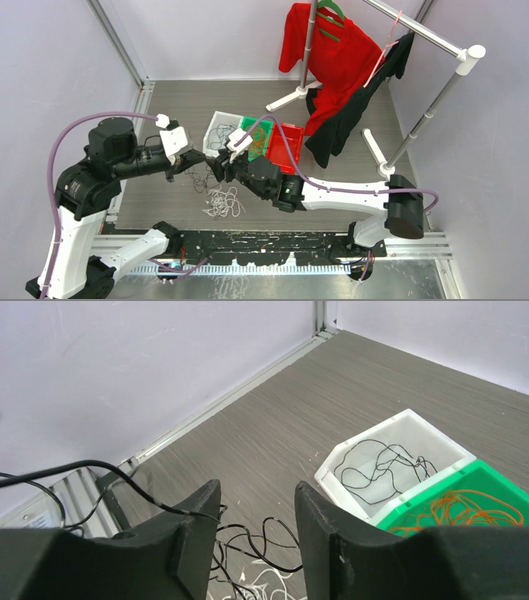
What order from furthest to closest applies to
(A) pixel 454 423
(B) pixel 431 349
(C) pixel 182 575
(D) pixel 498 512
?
(B) pixel 431 349 > (A) pixel 454 423 > (D) pixel 498 512 > (C) pixel 182 575

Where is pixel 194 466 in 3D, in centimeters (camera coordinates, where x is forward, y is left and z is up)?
(52.9, 13.0, -2.5)

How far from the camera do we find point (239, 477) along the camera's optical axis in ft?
1.62

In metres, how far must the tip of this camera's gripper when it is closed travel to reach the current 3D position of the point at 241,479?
0.34

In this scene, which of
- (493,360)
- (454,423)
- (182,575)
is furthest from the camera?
(493,360)

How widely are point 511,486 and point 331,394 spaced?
1.150ft

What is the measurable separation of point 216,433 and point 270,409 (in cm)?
12.9

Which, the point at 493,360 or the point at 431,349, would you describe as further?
the point at 431,349

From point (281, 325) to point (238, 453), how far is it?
0.41 meters

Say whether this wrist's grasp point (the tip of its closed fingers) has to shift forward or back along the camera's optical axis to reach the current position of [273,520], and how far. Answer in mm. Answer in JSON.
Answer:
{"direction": "forward", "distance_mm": 283}

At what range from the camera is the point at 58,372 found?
1.501ft

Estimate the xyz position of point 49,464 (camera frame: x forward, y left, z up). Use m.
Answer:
(0.532, 0.422, -0.021)

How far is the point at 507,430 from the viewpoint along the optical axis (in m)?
0.46

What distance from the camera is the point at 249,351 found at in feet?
2.31

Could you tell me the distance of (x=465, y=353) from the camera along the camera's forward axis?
1.831 ft

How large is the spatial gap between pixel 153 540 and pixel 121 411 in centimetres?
57.9

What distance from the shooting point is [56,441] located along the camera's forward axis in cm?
51.8

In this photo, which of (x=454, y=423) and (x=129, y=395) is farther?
(x=129, y=395)

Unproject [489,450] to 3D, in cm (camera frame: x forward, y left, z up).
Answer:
(44.5, -38.1, 0.6)

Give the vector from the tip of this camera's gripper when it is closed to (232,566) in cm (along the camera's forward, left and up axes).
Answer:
(25.1, 4.1, -14.9)

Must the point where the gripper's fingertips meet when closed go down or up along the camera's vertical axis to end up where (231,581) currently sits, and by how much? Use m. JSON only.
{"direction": "down", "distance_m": 0.165}

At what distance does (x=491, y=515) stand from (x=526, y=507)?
1.49 inches

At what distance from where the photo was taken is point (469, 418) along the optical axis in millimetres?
492

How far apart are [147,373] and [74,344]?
137mm

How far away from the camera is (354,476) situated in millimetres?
450

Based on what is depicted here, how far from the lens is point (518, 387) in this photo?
52.0cm

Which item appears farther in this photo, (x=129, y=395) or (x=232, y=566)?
(x=129, y=395)
